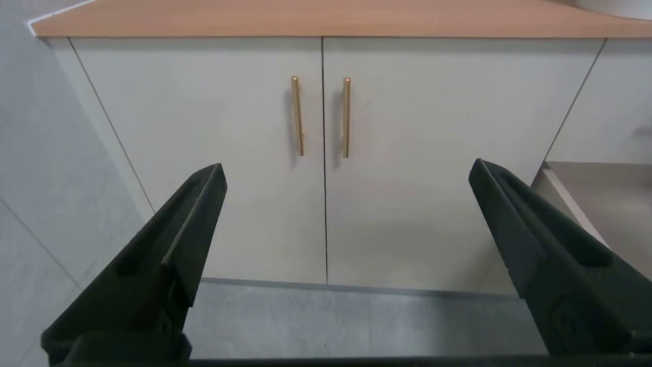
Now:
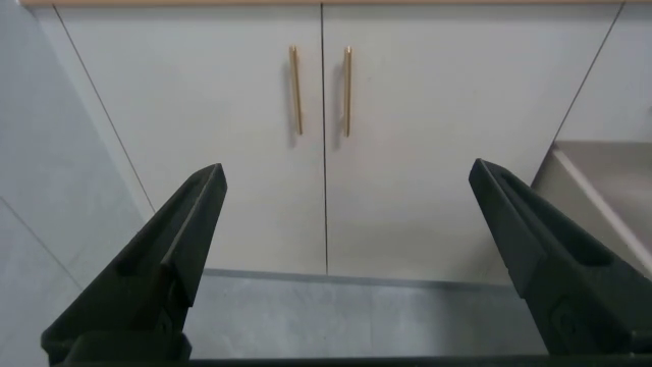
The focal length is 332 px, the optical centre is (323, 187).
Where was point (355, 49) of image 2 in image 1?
[353, 79]
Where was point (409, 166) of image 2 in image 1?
[405, 184]
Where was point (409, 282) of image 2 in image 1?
[406, 290]
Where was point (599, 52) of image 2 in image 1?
[585, 81]
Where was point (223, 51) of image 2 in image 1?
[228, 78]
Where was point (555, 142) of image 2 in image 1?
[546, 161]
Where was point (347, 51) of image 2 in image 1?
[346, 80]
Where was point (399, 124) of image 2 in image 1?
[396, 146]
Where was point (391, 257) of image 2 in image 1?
[389, 267]
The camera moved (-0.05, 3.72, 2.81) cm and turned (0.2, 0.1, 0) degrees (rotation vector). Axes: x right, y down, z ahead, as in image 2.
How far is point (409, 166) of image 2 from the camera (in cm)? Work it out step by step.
Same point in image 1: (405, 184)
Lens distortion: small
Without the rotation = (405, 184) rotated by (-0.2, -0.1, 0) degrees = (404, 185)
Shift in y = 185 − 166 = 19 px
Pixels from centre = 185 − 187 = -2 px
Depth = (focal length × move down − pixels from centre × move ahead) / shift = (332 × 3.72 − (-2) × 2.81) / 19 = (1235.04 − (-5.62)) / 19 = 1240.66 / 19 = 65.3 cm
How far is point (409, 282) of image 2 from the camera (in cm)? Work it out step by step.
Same point in image 1: (406, 290)
Lens distortion: small
Without the rotation = (406, 290) rotated by (-0.2, -0.1, 0) degrees = (405, 291)
Shift in y = 291 − 282 = 9 px, too small to triangulate
Estimated depth ≈ 101.4 cm
